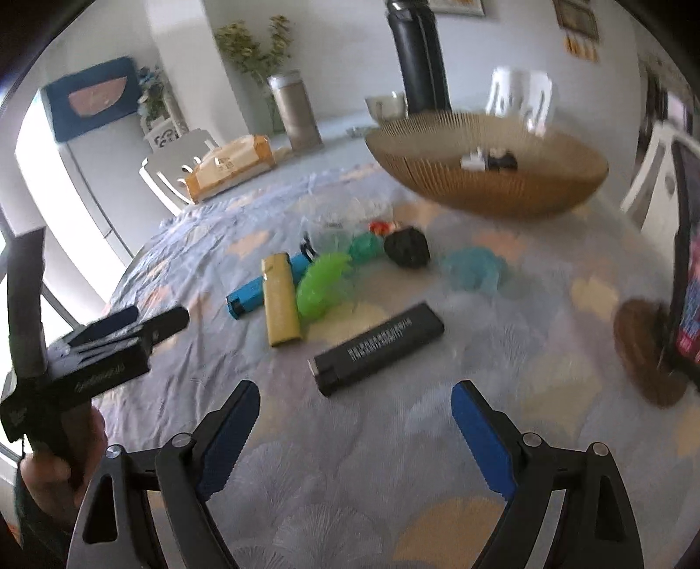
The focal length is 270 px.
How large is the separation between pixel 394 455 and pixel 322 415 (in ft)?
0.151

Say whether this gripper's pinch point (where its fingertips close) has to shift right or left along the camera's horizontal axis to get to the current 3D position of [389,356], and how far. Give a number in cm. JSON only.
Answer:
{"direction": "right", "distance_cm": 1.9}

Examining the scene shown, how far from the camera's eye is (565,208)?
154 mm

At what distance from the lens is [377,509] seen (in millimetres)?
102

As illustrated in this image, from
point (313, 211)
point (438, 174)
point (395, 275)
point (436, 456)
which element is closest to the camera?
point (436, 456)

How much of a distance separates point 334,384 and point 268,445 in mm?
53

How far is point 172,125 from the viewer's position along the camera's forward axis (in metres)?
0.765

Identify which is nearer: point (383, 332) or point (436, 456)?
point (436, 456)

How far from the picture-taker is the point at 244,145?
0.439 meters

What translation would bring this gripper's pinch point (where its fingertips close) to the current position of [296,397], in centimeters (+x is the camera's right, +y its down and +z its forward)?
(-3.4, 1.4, 2.3)

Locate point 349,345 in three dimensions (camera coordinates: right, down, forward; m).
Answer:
(-0.002, 0.020, 0.154)

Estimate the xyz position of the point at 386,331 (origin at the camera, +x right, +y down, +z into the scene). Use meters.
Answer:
(0.019, 0.012, 0.155)

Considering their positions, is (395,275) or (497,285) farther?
(395,275)

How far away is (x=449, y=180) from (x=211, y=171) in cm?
47.6

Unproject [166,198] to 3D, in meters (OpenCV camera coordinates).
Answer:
(-0.497, -0.303, 0.550)

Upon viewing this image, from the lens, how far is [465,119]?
28.8cm

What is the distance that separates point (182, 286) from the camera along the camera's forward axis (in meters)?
0.265

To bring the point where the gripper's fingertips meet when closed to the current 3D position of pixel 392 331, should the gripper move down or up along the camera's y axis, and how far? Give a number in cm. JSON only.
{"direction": "up", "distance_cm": 2.5}

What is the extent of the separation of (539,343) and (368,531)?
0.460 feet

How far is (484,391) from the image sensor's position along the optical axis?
0.128 m

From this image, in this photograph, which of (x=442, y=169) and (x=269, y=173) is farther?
(x=269, y=173)

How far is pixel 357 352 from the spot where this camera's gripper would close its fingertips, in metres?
0.025

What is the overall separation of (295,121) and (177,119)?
649mm

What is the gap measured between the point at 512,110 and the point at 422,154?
0.620 meters

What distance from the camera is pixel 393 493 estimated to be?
0.106m

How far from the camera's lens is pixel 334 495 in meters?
0.111

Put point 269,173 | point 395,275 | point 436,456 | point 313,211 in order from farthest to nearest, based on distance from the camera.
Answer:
point 269,173 > point 313,211 > point 395,275 > point 436,456
